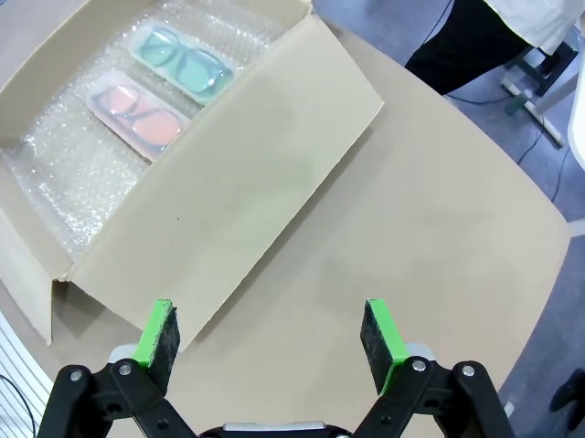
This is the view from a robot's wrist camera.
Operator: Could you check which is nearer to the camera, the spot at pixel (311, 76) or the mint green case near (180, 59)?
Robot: spot at pixel (311, 76)
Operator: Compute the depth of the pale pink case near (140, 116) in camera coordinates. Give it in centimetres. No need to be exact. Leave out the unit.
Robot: 35
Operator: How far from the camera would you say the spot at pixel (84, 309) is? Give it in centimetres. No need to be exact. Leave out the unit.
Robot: 31
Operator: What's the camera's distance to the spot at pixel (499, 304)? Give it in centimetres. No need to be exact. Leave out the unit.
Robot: 34
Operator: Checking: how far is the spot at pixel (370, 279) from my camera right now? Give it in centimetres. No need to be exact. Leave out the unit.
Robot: 33
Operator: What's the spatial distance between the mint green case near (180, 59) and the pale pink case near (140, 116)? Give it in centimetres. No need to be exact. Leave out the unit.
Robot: 8
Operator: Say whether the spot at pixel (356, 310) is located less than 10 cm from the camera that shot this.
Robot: nope
